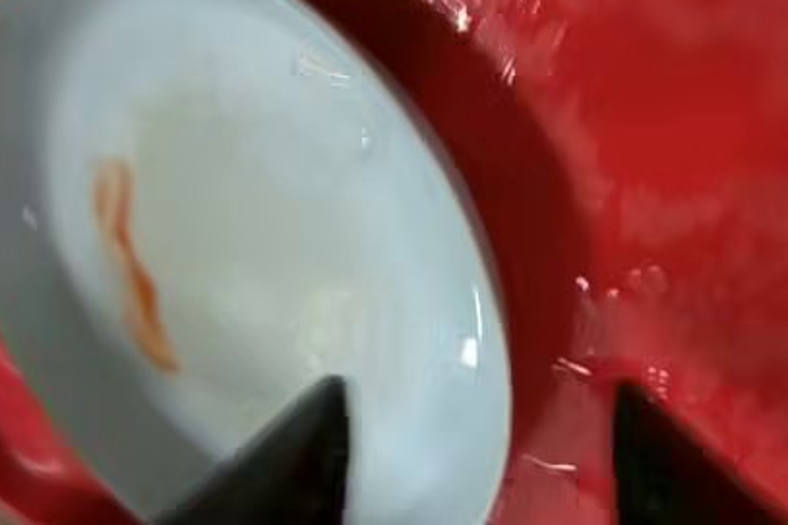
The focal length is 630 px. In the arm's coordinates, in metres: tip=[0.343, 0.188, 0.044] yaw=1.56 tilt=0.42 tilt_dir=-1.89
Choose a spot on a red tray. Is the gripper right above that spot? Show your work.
Red tray: pixel (759, 97)
Going straight down, the gripper lands at: (569, 268)
Error right in the image: about 0.034 m
Error up in the image: about 0.041 m
Image right, in the arm's axes = (cos(yaw), sin(yaw)) = (cos(1.56), sin(1.56)) = (0.011, 1.000)
Image up, in the arm's axes = (-sin(yaw), cos(yaw)) = (-1.000, 0.011)
Move = error right * image right + error up * image up = 0.034 * (0.011, 1.000) + 0.041 * (-1.000, 0.011) = (-0.041, 0.034) m
Target = tip + move = (0.343, 0.188) + (-0.041, 0.034) = (0.302, 0.222) m
Length of the move = sqrt((-0.041)^2 + 0.034^2) = 0.053 m
Lined up (within 0.02 m)? 0.053 >= 0.02, so no
